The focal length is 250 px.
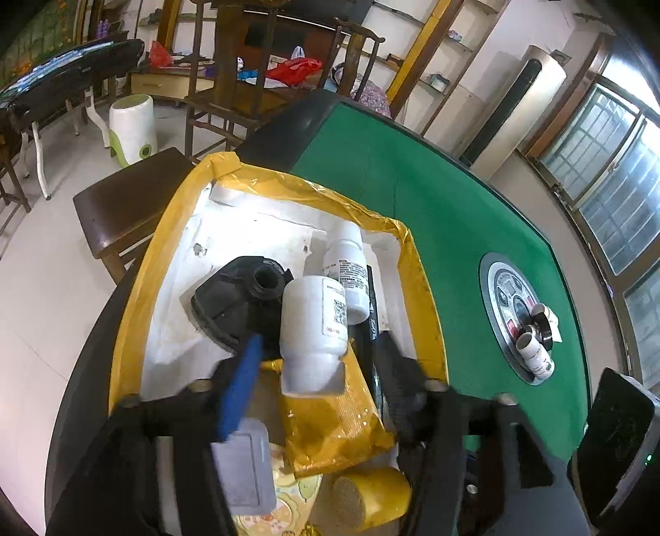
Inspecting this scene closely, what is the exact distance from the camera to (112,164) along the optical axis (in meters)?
1.04

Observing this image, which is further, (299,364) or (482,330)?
(482,330)

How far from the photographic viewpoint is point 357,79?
4.063 ft

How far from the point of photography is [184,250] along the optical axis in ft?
0.48

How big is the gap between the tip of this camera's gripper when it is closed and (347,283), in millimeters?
46

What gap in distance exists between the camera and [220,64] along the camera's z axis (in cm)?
65.4

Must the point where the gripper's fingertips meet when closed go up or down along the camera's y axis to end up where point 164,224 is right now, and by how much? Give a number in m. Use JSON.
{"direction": "up", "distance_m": 0.059}

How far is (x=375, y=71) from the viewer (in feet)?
4.99

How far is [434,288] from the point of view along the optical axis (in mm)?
245

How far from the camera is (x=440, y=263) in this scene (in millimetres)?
273

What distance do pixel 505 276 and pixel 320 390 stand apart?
1.235ft

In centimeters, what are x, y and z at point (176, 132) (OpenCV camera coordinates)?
(-96.6, -95.6, 136.1)

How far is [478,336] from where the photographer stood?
0.23 meters

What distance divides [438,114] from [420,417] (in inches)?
89.86

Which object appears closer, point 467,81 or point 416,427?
point 416,427

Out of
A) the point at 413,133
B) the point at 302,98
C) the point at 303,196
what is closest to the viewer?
the point at 303,196

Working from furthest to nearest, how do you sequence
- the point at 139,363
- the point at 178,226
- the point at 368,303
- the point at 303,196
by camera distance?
the point at 303,196
the point at 368,303
the point at 178,226
the point at 139,363

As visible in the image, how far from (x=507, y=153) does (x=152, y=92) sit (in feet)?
9.48

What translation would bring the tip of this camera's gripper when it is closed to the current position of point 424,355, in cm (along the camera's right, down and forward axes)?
(7.9, 2.6, 3.8)

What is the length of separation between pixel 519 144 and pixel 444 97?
734 mm

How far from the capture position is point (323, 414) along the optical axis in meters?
0.11

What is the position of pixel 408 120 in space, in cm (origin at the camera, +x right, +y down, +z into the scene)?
(76.6, -127.4, 176.1)

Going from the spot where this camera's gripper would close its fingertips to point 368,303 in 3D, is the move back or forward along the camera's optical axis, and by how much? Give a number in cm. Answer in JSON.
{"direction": "forward", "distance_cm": 3.4}

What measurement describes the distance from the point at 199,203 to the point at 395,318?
0.561 feet

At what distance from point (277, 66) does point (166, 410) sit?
6.698ft

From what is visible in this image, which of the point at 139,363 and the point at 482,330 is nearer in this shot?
the point at 139,363

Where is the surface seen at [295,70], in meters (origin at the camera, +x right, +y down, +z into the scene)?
(-0.150, -1.400, 1.357)
